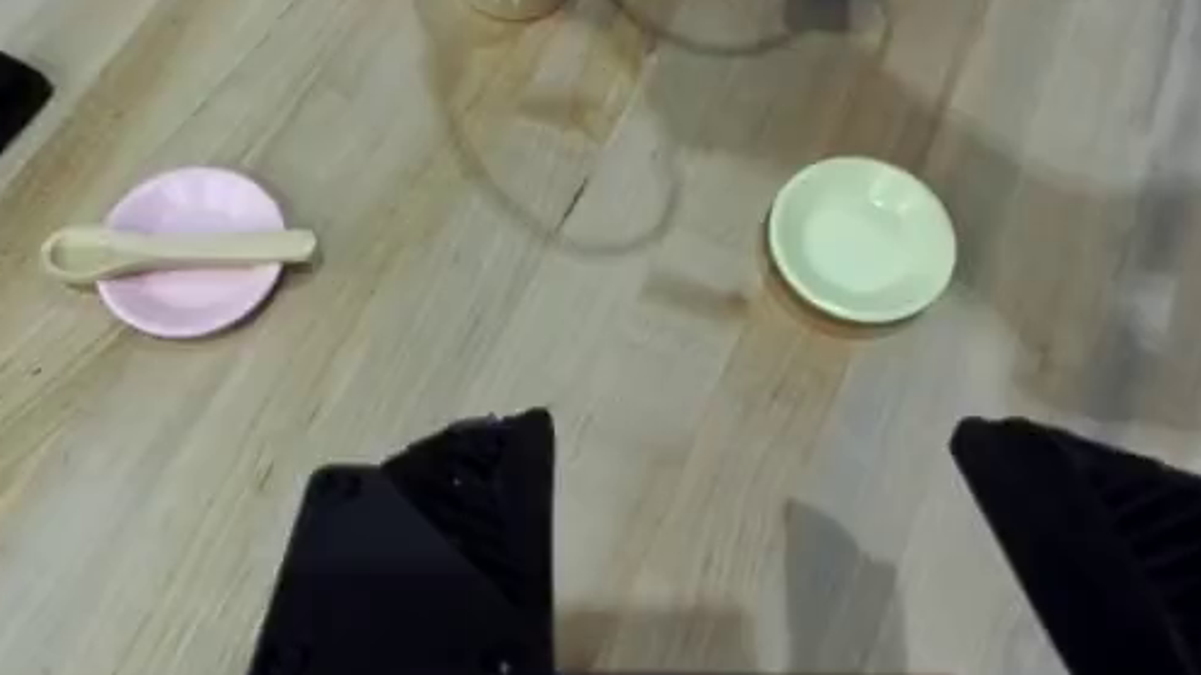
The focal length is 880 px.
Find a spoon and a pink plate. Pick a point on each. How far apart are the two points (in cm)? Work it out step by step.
Spoon: at (88, 255), depth ~ 36.2 cm
Pink plate: at (194, 199), depth ~ 38.1 cm
Difference in the image plane ~ 4.5 cm
Depth difference = 38.1 - 36.2 = 1.9 cm
Distance = sqrt(difference in the image plane**2 + depth difference**2) = sqrt(4.5**2 + 1.9**2) = 4.9 cm
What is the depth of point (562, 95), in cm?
41.3
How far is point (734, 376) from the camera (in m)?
0.366
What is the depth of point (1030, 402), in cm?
36.4
